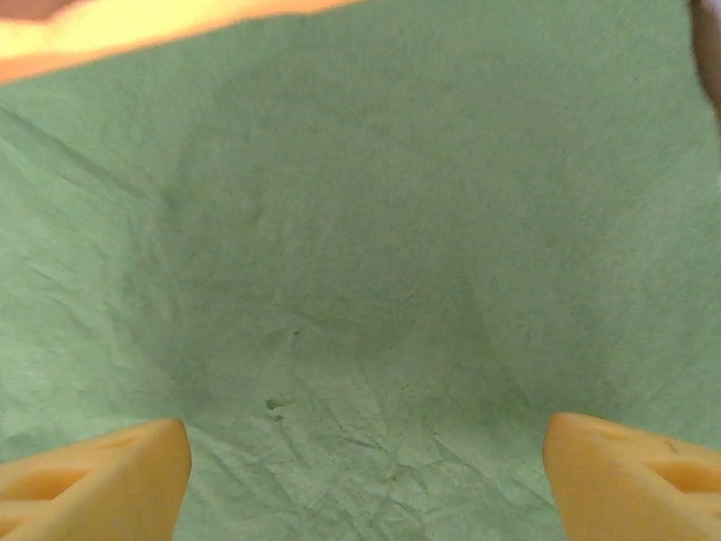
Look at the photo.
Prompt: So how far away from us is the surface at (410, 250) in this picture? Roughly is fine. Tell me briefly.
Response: In camera coordinates, the surface at (410, 250) has a depth of 104 mm.

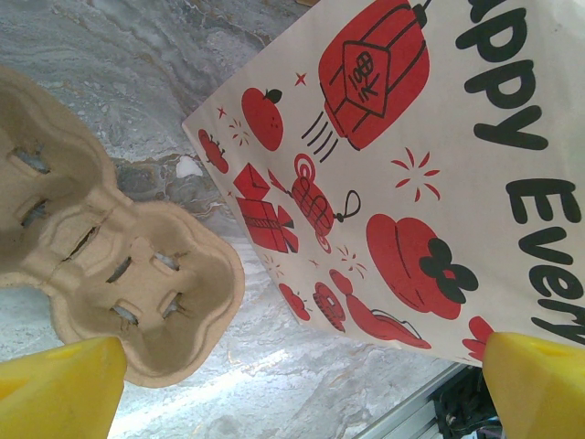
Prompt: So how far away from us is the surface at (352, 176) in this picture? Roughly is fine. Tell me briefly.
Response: In camera coordinates, the surface at (352, 176) has a depth of 188 mm.

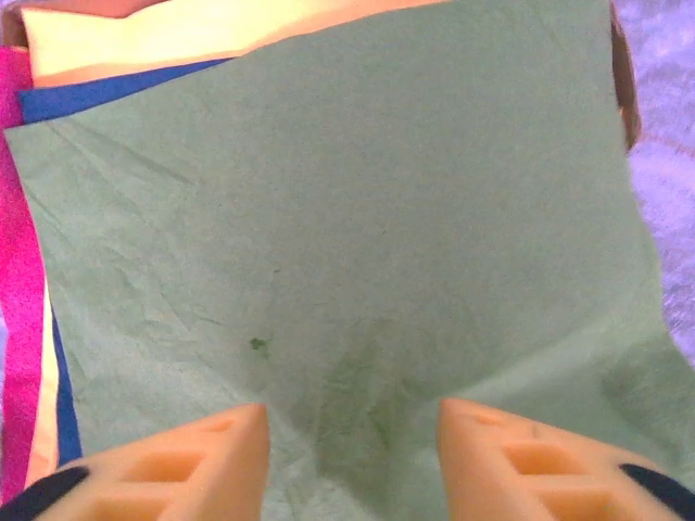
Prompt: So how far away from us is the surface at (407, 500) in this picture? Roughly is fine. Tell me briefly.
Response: In camera coordinates, the surface at (407, 500) has a depth of 128 mm.

